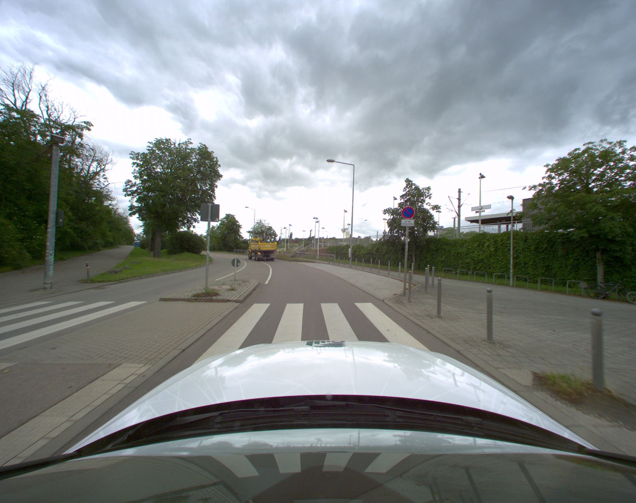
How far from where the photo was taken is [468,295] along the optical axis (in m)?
8.84

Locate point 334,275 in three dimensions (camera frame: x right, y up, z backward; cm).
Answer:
(77, -159, -1528)

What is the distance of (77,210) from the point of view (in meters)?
30.9

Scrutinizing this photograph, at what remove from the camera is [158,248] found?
27.0m

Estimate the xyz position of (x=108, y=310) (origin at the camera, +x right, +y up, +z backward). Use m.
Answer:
(-5.73, -1.58, -6.36)

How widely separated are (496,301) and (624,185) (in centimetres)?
1220

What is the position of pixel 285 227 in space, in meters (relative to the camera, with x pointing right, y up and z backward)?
(-7.41, 4.46, -48.30)

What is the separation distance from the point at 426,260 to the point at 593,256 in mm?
11514

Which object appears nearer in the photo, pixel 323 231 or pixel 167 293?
pixel 167 293

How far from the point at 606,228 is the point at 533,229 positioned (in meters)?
6.96

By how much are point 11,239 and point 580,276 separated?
3423 centimetres

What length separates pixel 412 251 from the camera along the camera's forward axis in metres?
24.6

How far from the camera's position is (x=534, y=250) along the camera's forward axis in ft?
57.6

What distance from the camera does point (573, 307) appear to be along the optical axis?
26.8 feet

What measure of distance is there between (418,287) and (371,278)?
12.1 ft

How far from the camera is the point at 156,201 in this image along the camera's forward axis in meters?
24.0

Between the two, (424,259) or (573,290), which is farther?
(424,259)

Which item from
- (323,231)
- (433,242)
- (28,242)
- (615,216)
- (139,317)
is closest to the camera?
(139,317)

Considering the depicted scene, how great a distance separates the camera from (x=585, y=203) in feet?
48.3

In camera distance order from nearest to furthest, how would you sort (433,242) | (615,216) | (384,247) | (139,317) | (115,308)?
(139,317), (115,308), (615,216), (433,242), (384,247)

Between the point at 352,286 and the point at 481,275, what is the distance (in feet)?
52.7

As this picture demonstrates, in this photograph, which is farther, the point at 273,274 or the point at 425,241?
the point at 425,241

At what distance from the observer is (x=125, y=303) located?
700 cm
